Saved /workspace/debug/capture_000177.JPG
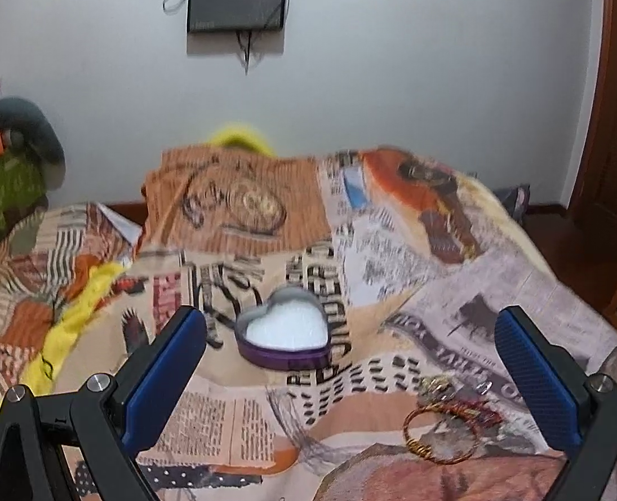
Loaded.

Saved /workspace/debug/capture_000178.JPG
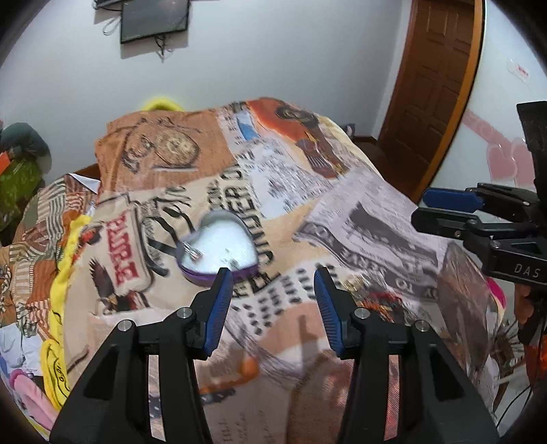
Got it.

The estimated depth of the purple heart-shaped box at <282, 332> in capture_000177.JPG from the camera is 0.36 metres.
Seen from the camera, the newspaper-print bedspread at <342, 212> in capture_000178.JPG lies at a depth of 0.30 metres.
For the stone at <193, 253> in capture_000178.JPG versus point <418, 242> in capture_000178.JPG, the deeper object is point <418, 242> in capture_000178.JPG.
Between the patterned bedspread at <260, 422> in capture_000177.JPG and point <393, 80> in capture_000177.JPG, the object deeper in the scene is point <393, 80> in capture_000177.JPG.
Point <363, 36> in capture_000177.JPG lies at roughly 1.27 metres from the camera.
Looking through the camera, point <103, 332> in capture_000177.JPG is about 0.35 metres away.
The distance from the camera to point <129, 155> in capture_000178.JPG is 0.40 metres.
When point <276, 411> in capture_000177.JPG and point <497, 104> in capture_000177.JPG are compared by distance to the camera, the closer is point <276, 411> in capture_000177.JPG.
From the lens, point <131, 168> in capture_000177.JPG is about 1.44 metres away.
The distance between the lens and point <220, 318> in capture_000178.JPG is 0.09 metres.
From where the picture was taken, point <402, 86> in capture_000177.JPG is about 1.41 metres away.
